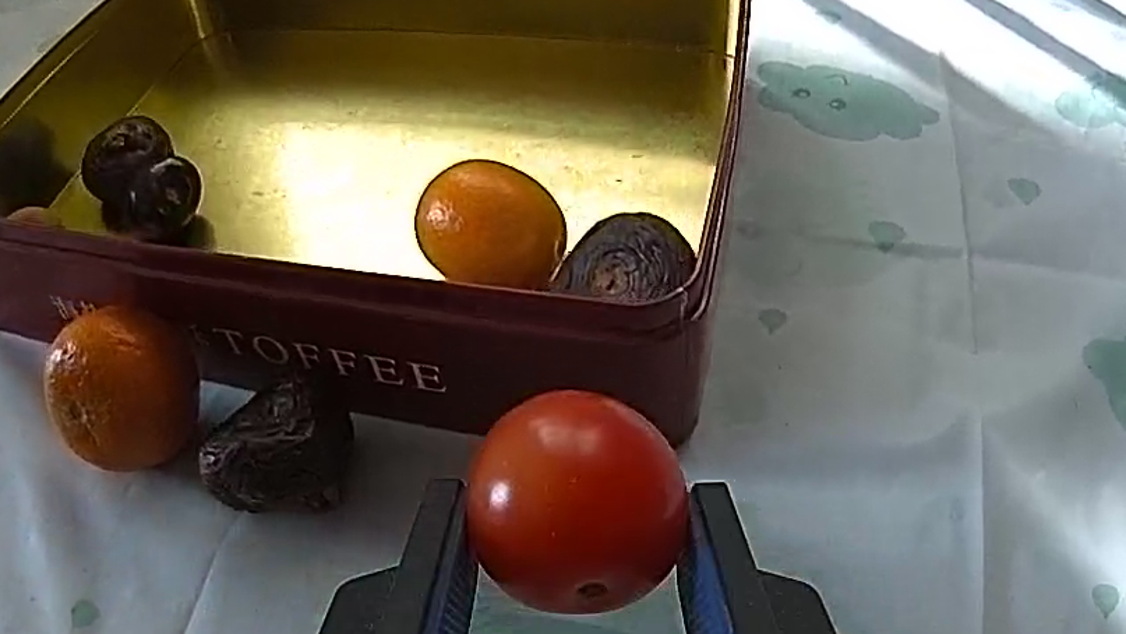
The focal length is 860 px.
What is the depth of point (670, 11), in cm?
30.1
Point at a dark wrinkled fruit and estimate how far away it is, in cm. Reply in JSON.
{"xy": [281, 451], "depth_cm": 16.9}
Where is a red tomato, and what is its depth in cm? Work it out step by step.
Pixel: (575, 509)
Edge pixels: (466, 502), (687, 502)
Size in pixels = 687 − 466 = 221 px
Real size ≈ 2.9 cm
Depth = focal length × real size ÷ size in pixels = 860 × 2.9 ÷ 221 = 11.3 cm
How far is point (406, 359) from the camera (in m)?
0.186
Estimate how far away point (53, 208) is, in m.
0.271
